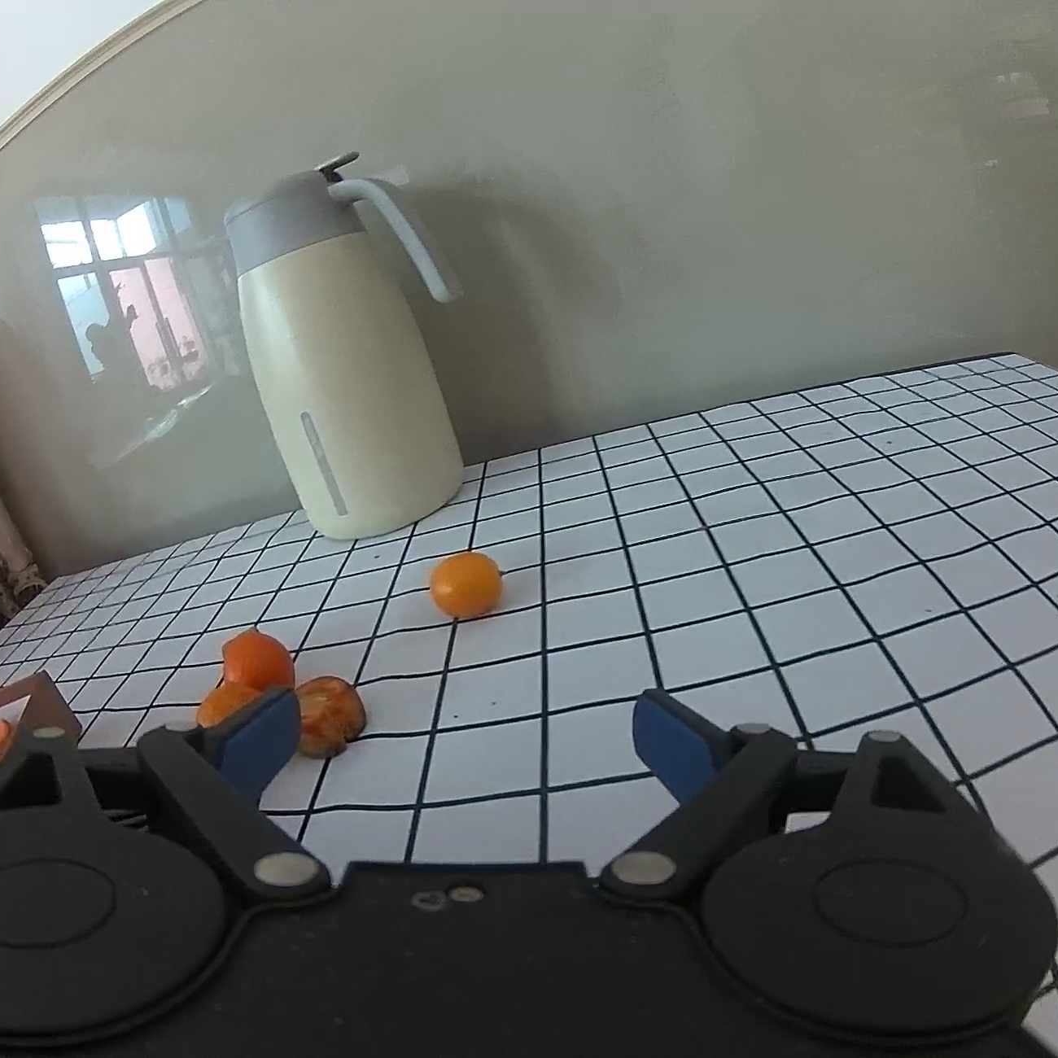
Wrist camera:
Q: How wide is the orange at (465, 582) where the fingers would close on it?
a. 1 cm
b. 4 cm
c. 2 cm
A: b. 4 cm
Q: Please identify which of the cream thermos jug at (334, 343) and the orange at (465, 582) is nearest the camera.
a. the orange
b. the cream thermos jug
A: a. the orange
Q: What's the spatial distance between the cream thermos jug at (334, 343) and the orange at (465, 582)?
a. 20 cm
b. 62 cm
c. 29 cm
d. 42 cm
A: a. 20 cm
